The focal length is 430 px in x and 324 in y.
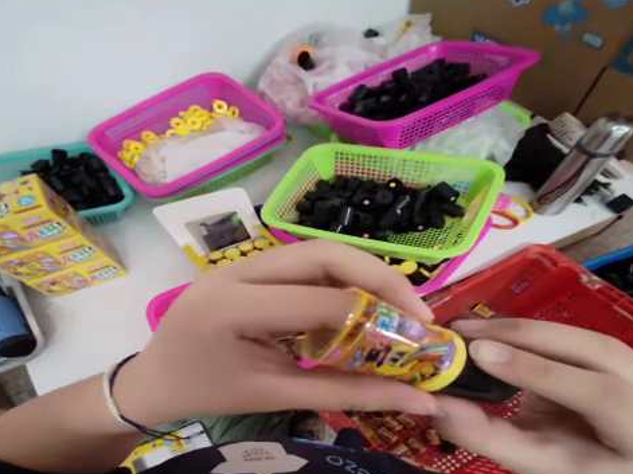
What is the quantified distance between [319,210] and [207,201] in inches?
7.43

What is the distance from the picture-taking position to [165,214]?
29.26 inches

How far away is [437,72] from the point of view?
0.957 m

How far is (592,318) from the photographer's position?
80.3cm

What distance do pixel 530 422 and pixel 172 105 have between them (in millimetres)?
1057

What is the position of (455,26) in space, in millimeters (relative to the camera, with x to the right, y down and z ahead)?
(279, -546, 1074)

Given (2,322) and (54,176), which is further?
(54,176)

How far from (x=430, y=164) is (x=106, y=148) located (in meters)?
0.643

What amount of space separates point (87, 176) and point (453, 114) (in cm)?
73.8

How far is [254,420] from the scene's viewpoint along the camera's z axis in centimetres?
107.8

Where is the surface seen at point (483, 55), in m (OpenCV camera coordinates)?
(0.311, -0.433, 0.977)

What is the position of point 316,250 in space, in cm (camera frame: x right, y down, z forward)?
(-0.1, 0.7, 15.7)

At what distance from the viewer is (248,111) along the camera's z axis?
1.014m

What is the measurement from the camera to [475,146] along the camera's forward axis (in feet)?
2.912

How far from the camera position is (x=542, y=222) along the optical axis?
894 mm

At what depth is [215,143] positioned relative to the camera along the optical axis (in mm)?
960

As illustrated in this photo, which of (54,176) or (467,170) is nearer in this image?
(467,170)

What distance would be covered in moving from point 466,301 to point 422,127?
1.692 feet

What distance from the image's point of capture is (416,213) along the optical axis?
30.88 inches

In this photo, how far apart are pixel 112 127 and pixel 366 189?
562 millimetres
